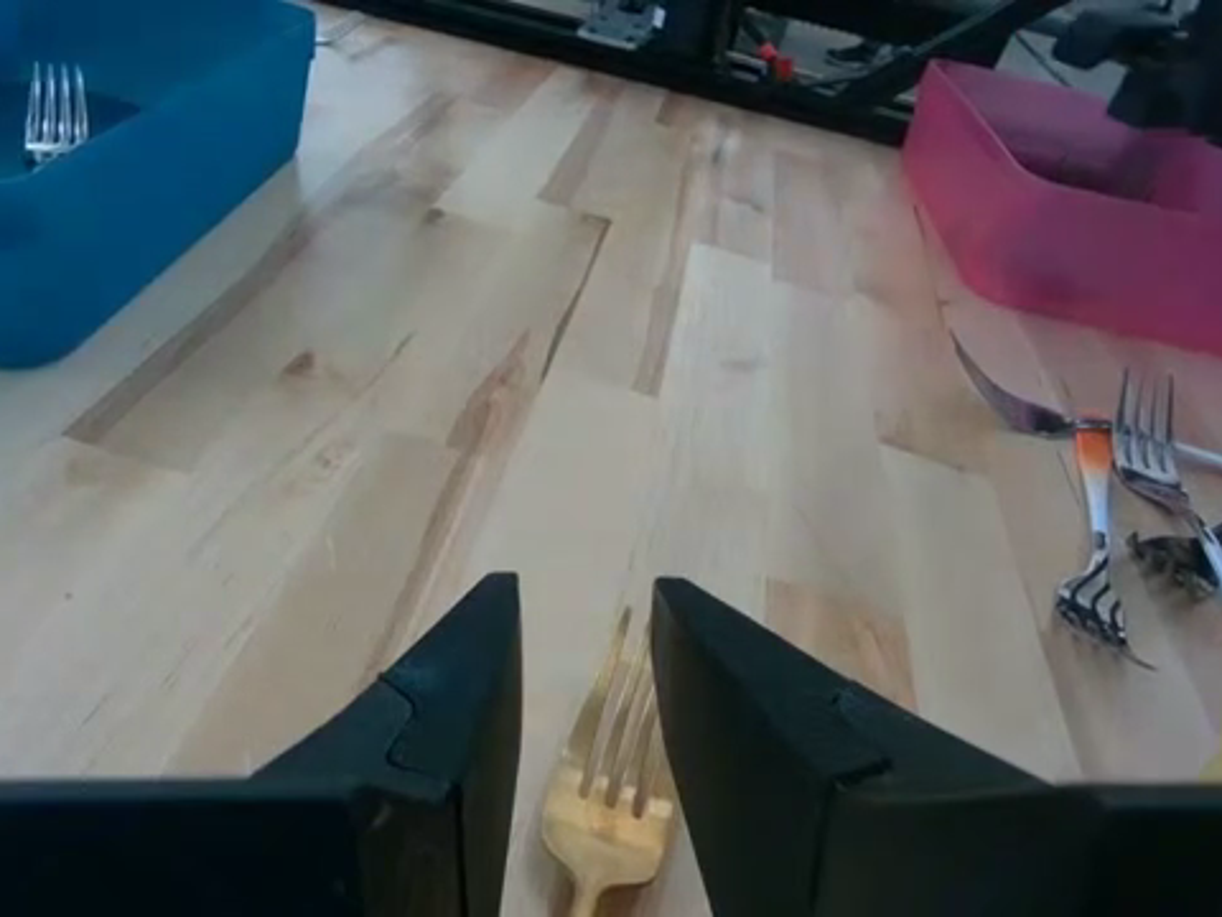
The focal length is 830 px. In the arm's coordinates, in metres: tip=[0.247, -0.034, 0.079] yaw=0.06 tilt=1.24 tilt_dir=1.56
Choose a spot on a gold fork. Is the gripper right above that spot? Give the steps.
Gold fork: at (614, 750)
Spot straight below the gripper: (475, 907)
Gap right in the image ≈ 0.032 m
Gap up in the image ≈ 0.039 m
Image right, in the arm's axes = (cos(yaw), sin(yaw)) = (cos(0.06), sin(0.06)) = (0.998, 0.060)
Image up, in the arm's axes = (-sin(yaw), cos(yaw)) = (-0.060, 0.998)
Move = gap right × image right + gap up × image up = 0.032 × (0.998, 0.060) + 0.039 × (-0.060, 0.998) = (0.030, 0.041) m
New position = tip + move = (0.247, -0.034) + (0.030, 0.041) = (0.277, 0.007) m
Length of the move = √(0.030² + 0.041²) = 0.051 m
Lined up (within 0.02 m)? 0.051 ≥ 0.02, so no
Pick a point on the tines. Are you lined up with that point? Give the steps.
Tines: at (602, 821)
Spot straight below the gripper: (475, 907)
Gap right in the image ≈ 0.026 m
Gap up in the image ≈ 0.017 m
Image right, in the arm's axes = (cos(yaw), sin(yaw)) = (cos(0.06), sin(0.06)) = (0.998, 0.060)
Image up, in the arm's axes = (-sin(yaw), cos(yaw)) = (-0.060, 0.998)
Move = gap right × image right + gap up × image up = 0.026 × (0.998, 0.060) + 0.017 × (-0.060, 0.998) = (0.025, 0.019) m
New position = tip + move = (0.247, -0.034) + (0.025, 0.019) = (0.272, -0.015) m
Length of the move = √(0.025² + 0.019²) = 0.031 m
Lined up (within 0.02 m)? 0.031 ≥ 0.02, so no
